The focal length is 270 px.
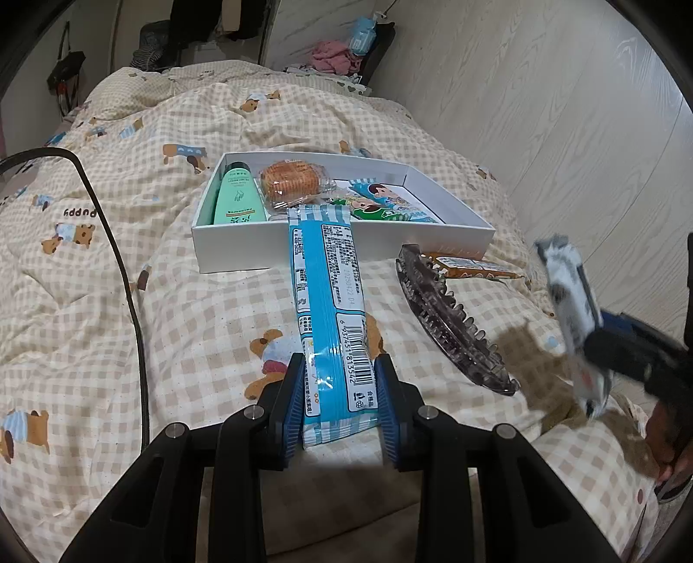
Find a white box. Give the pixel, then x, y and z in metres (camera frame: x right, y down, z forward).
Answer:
[243,251], at (-0.065, -0.029, 0.167)

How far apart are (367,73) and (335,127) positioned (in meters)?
1.390

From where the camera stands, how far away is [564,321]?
0.284ft

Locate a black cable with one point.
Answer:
(126,277)

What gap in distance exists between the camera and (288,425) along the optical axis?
0.078m

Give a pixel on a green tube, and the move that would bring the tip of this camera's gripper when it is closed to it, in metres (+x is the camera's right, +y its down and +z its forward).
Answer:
(238,195), offset (-0.095, -0.129, 0.094)

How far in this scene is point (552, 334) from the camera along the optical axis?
0.170 m

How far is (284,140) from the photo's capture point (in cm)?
33.3

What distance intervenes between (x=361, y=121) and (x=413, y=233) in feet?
0.999

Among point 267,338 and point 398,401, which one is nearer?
point 398,401

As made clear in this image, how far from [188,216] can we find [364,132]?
1.015 feet

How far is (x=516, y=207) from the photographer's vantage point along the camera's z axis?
1.971ft

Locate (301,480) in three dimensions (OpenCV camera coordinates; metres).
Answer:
(-0.015, 0.071, 0.084)

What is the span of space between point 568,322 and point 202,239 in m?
0.208

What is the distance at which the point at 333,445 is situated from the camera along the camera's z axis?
9.8cm

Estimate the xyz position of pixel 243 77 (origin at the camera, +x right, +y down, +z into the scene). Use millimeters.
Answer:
(-369, -831, 708)

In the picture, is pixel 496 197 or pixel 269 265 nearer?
pixel 269 265

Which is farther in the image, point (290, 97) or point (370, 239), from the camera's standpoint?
point (290, 97)

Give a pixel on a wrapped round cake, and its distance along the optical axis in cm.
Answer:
(290, 178), 23.0 cm

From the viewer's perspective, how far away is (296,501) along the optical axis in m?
0.077

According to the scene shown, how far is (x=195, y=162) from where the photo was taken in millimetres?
299

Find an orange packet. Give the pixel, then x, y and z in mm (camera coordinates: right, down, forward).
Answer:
(472,266), at (113, -25, 207)

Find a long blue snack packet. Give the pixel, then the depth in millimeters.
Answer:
(329, 282), 132 millimeters
